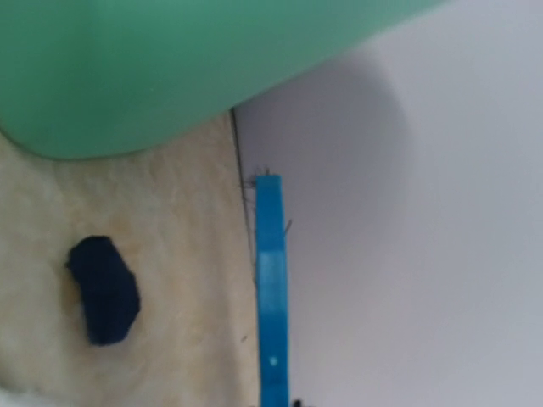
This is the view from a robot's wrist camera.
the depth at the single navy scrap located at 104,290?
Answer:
Roughly 8.7 in
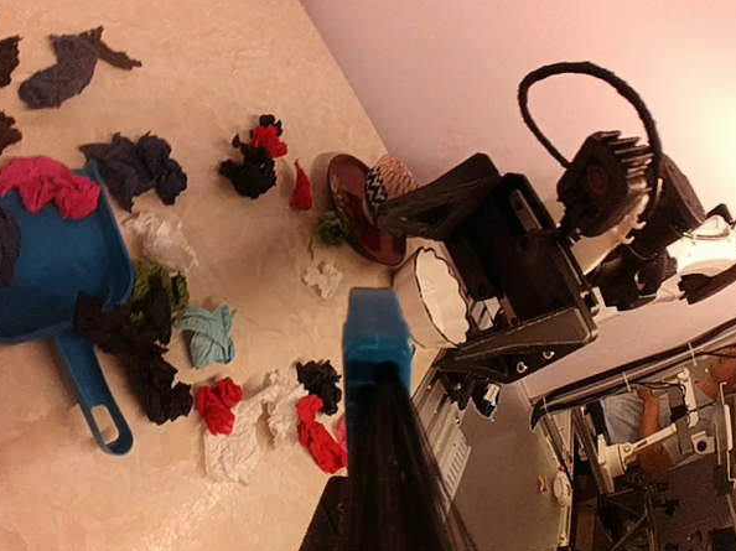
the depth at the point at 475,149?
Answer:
Roughly 29.7 in
